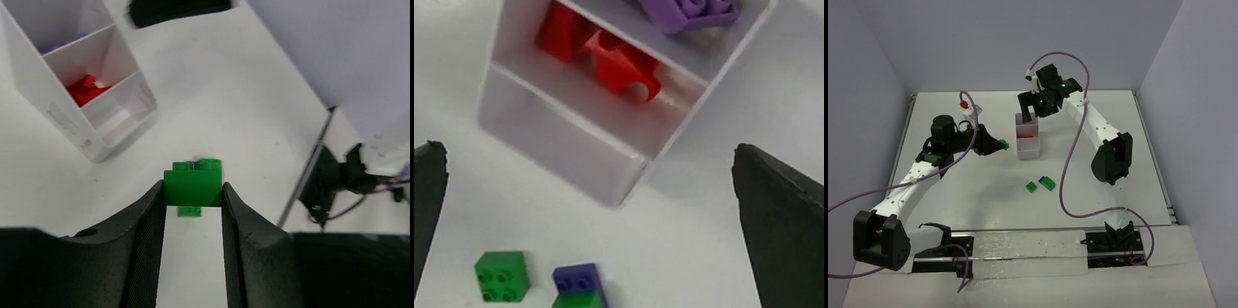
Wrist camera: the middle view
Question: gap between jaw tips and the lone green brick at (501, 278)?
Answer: Around 25.3 cm.

